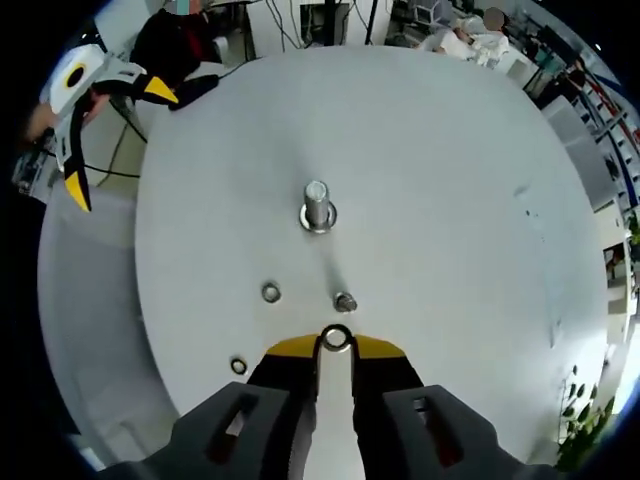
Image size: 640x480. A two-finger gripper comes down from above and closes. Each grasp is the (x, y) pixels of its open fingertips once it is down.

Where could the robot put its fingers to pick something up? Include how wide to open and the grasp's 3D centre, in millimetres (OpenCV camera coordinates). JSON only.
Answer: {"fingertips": [[293, 208], [340, 207]], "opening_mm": 40, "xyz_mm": [-9, -32, 181]}

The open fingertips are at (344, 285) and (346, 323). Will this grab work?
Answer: Yes

